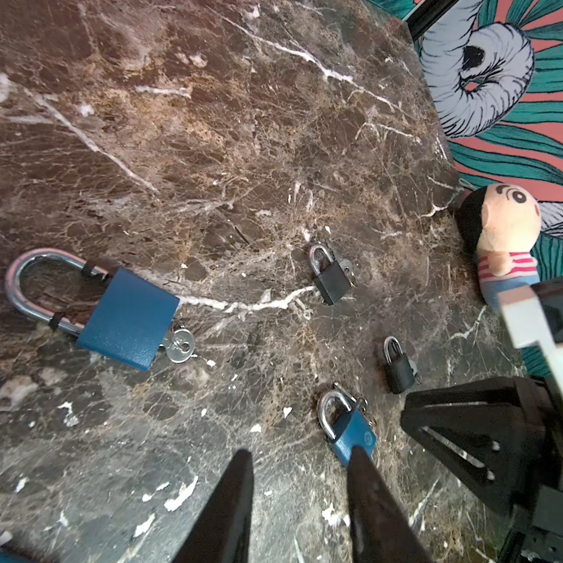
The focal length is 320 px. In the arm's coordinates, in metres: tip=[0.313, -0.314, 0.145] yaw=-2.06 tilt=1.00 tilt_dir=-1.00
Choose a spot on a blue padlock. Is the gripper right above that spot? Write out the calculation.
Blue padlock: pixel (348, 434)
Where the gripper would land: (157, 438)
Error right in the image ≈ 0.144 m
Error up in the image ≈ -0.004 m
Image right, in the arm's axes = (cos(yaw), sin(yaw)) = (cos(-2.06), sin(-2.06)) = (-0.470, -0.883)
Image up, in the arm's axes = (-sin(yaw), cos(yaw)) = (0.883, -0.470)
Move = error right × image right + error up × image up = 0.144 × (-0.470, -0.883) + (-0.004) × (0.883, -0.470) = (-0.071, -0.125) m
Goal = tip + move = (0.313, -0.314) + (-0.071, -0.125) = (0.242, -0.439) m
Distance to move = √((-0.071)² + (-0.125)²) = 0.144 m
Lined up (within 0.02 m)? 0.144 ≥ 0.02, so no
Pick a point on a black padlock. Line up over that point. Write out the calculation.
Black padlock: pixel (399, 368)
Where the gripper would land: (157, 438)
Error right in the image ≈ 0.221 m
Error up in the image ≈ 0.049 m
Image right, in the arm's axes = (cos(yaw), sin(yaw)) = (cos(-2.06), sin(-2.06)) = (-0.470, -0.883)
Image up, in the arm's axes = (-sin(yaw), cos(yaw)) = (0.883, -0.470)
Move = error right × image right + error up × image up = 0.221 × (-0.470, -0.883) + 0.049 × (0.883, -0.470) = (-0.061, -0.218) m
Goal = tip + move = (0.313, -0.314) + (-0.061, -0.218) = (0.252, -0.532) m
Distance to move = √((-0.061)² + (-0.218)²) = 0.226 m
Lined up before the move (within 0.02 m)? 0.226 ≥ 0.02, so no
